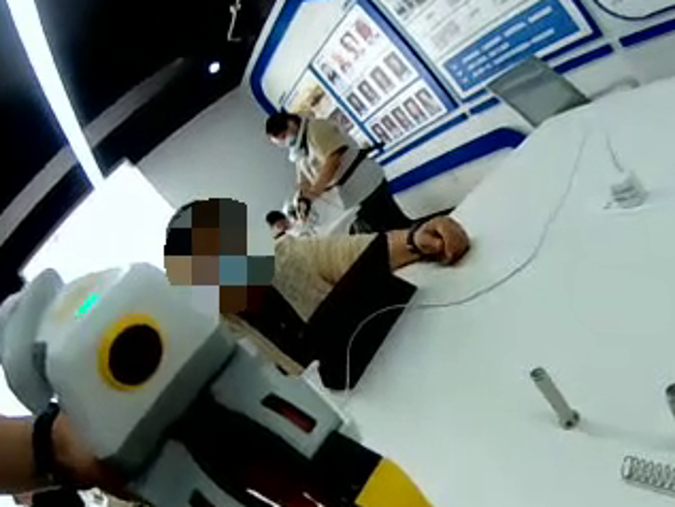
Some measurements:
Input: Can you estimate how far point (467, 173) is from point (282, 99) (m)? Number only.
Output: 2.21
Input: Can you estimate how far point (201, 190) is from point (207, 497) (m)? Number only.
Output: 4.79
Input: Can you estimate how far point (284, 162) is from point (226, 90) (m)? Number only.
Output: 1.14
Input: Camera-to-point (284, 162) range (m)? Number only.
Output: 4.96
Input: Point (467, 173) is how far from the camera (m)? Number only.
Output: 3.27
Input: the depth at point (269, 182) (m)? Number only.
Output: 4.88
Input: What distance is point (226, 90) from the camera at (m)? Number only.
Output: 4.88
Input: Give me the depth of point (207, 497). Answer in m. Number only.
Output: 0.14
